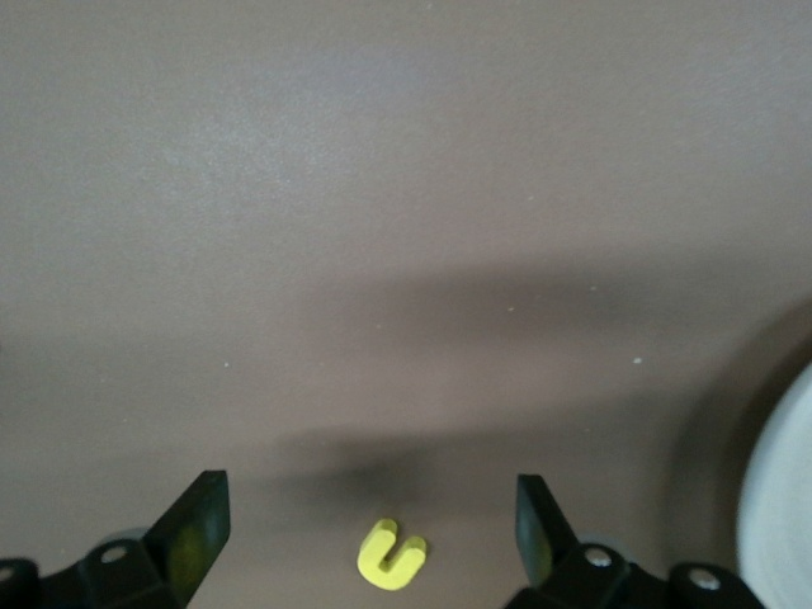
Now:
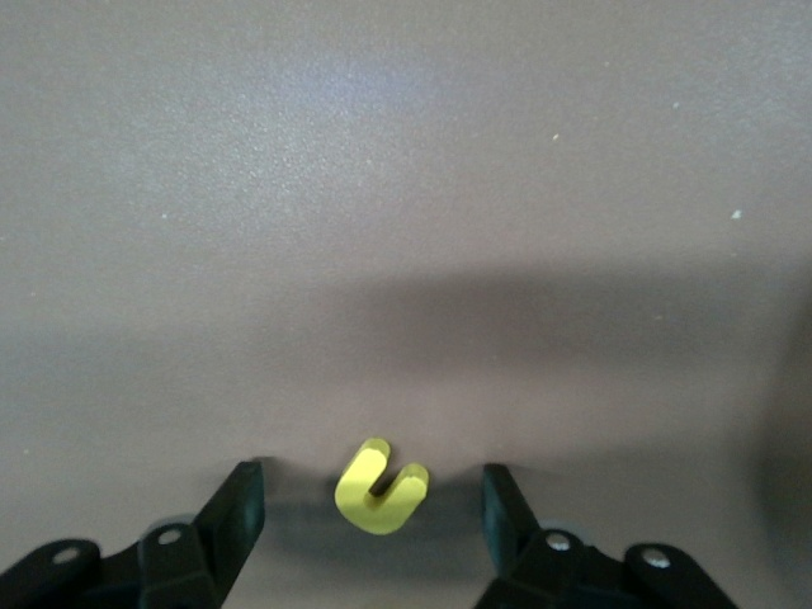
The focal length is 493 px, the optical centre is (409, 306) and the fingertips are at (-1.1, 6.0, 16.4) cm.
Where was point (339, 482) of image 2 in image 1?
[360, 553]
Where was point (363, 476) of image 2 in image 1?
[378, 549]
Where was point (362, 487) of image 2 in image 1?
[377, 556]
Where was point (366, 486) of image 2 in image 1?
[380, 555]
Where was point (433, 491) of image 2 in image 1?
[429, 555]
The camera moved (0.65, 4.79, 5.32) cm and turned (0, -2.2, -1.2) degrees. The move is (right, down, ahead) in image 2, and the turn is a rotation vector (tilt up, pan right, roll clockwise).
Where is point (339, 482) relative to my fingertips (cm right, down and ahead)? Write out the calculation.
Same point in image 1: (360, 553)
Lens distortion: small
Corrected for the turn = (360, 553) rotated by (0, 2.2, 1.2) degrees = (374, 551)
Shift in y = 551 - 482 = 69 px
Pixels from centre = 551 - 306 = 245 px
Depth = (focal length * move down - pixels from centre * move ahead) / shift = (493 * 4.79 - 245 * 5.32) / 69 = (2361.47 - 1303.4) / 69 = 1058.07 / 69 = 15.3 cm
Right of the camera = (x - centre x) * depth / focal length = (339 - 409) * 15.3 / 493 = -2.2 cm
Down from the camera = (y - centre y) * depth / focal length = (482 - 306) * 15.3 / 493 = 5.5 cm
Offset = (right, down, depth) - fingertips = (-2.2, 5.5, 15.3) - (-1.1, 6.0, 16.4) = (-1.1, -0.5, -1.1) cm
Between the fingers? yes
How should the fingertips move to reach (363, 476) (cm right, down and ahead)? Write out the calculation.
Same point in image 1: (378, 549)
Lens distortion: small
Corrected for the turn = (378, 549) rotated by (0, 2.2, 1.2) degrees = (392, 548)
Shift in y = 548 - 476 = 72 px
Pixels from centre = 548 - 306 = 242 px
Depth = (focal length * move down - pixels from centre * move ahead) / shift = (493 * 4.79 - 242 * 5.32) / 72 = (2361.47 - 1287.44) / 72 = 1074.03 / 72 = 14.9 cm
Right of the camera = (x - centre x) * depth / focal length = (363 - 409) * 14.9 / 493 = -1.4 cm
Down from the camera = (y - centre y) * depth / focal length = (476 - 306) * 14.9 / 493 = 5.1 cm
Offset = (right, down, depth) - fingertips = (-1.4, 5.1, 14.9) - (-1.1, 6.0, 16.4) = (-0.3, -0.9, -1.5) cm
Between the fingers? yes
